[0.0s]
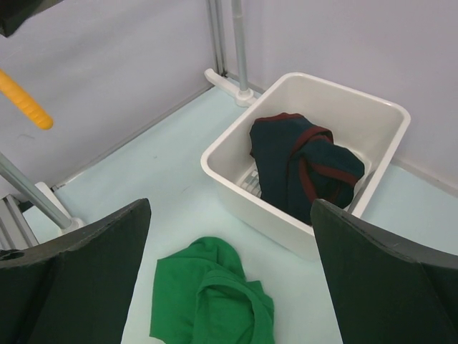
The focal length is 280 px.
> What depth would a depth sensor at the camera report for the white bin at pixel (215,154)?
0.53 m
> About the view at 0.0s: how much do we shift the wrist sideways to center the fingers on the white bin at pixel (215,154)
left 0.03 m
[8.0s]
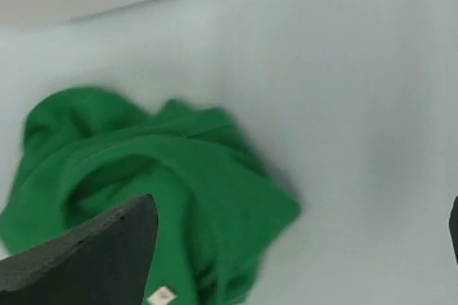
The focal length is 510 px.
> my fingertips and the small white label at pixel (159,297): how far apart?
0.23 m
